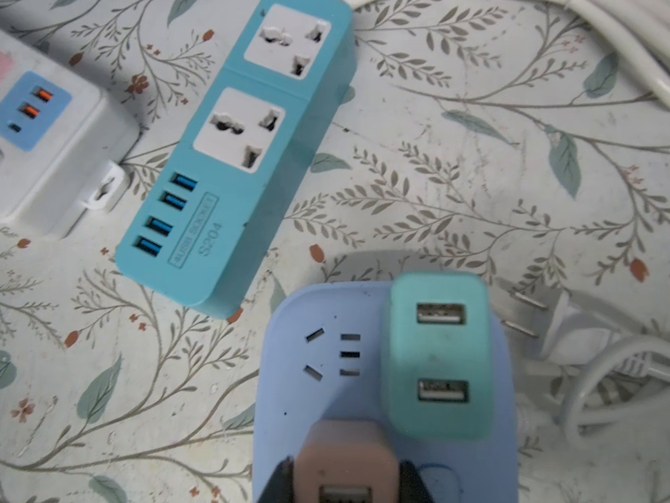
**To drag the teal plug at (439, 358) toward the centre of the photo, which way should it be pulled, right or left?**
left

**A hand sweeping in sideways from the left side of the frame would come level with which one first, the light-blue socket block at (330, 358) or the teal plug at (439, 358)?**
the light-blue socket block

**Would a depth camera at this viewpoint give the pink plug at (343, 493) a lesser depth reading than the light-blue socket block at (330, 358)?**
yes

